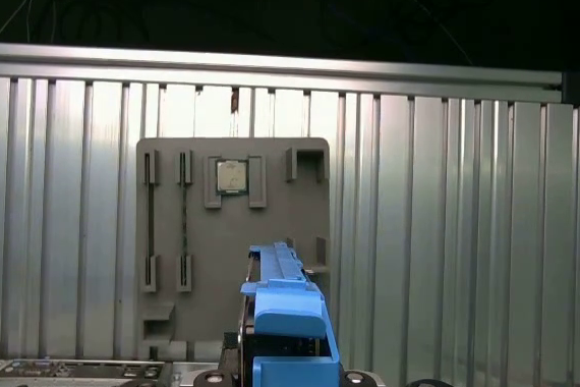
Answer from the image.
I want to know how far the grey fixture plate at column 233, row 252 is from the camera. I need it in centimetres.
43.5 cm

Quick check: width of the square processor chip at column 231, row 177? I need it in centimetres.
3.1 cm

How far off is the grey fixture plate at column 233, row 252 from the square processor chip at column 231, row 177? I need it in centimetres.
8.0 cm

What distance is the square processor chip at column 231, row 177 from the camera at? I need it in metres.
0.429 m

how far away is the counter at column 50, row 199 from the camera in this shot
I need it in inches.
17.1 in

